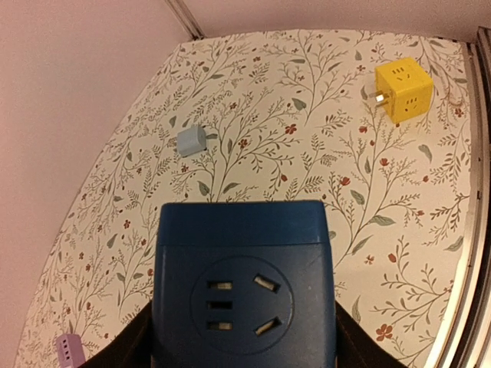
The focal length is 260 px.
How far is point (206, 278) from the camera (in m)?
0.07
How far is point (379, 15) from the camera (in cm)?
42.2
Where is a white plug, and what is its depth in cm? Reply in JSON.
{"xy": [192, 139], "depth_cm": 40.9}
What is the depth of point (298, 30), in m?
0.48
